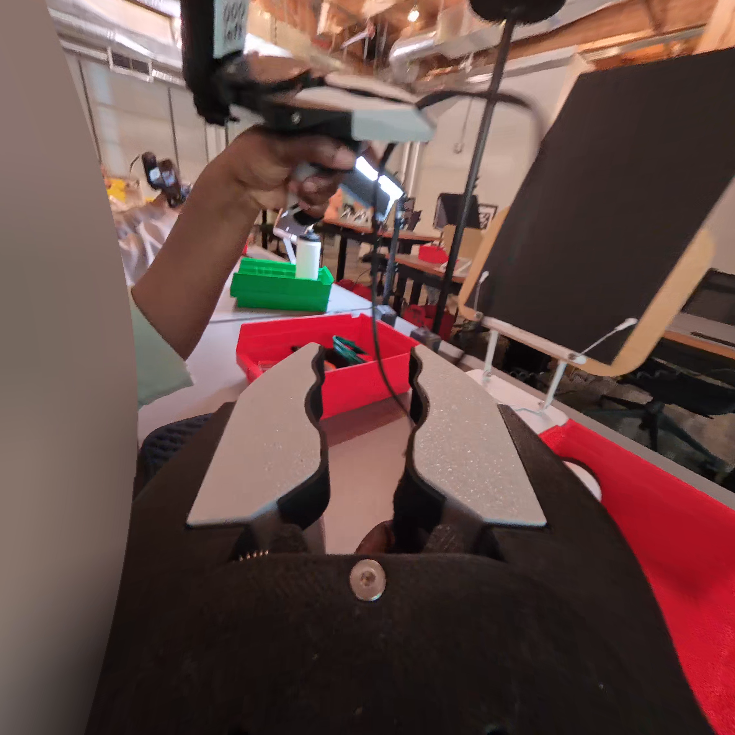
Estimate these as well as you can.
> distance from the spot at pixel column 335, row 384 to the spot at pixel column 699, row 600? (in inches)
Around 19.4 in, point to point.
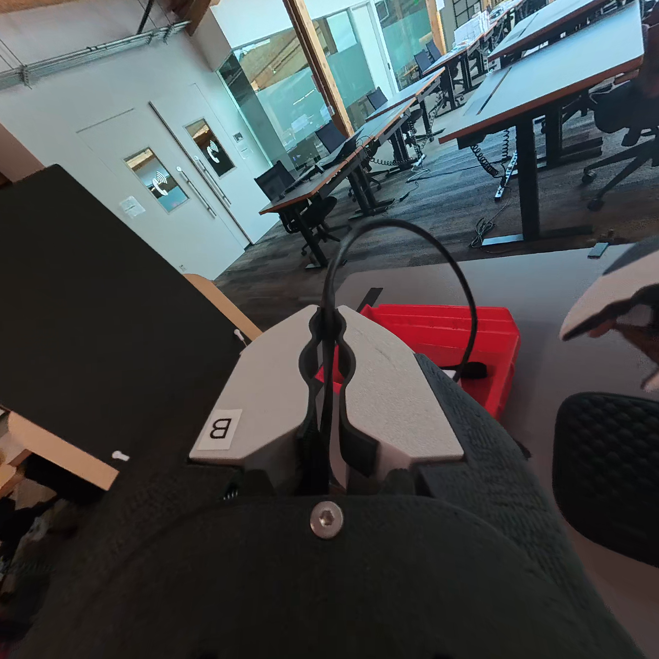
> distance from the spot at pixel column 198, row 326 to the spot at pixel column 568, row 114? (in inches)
Around 138.1 in, point to point.
